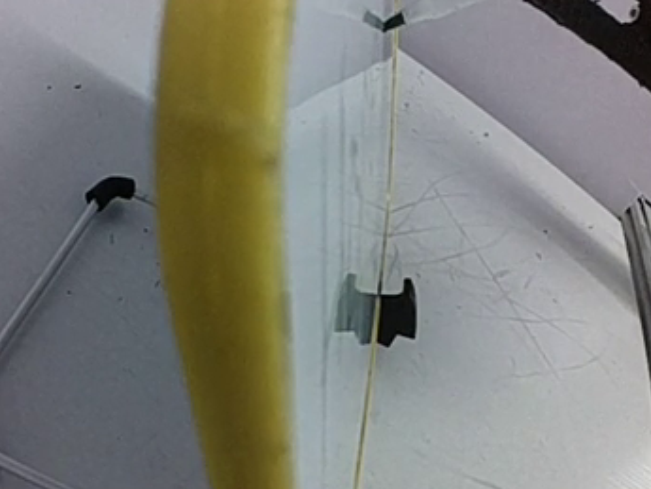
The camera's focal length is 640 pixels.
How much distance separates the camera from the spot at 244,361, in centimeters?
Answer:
3.7 cm
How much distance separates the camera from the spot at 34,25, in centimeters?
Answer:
37.4 cm
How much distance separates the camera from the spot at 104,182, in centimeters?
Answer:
30.6 cm
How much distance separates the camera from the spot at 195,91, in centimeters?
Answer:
3.1 cm
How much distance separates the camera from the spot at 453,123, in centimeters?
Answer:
62.0 cm
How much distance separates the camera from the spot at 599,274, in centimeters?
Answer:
55.5 cm
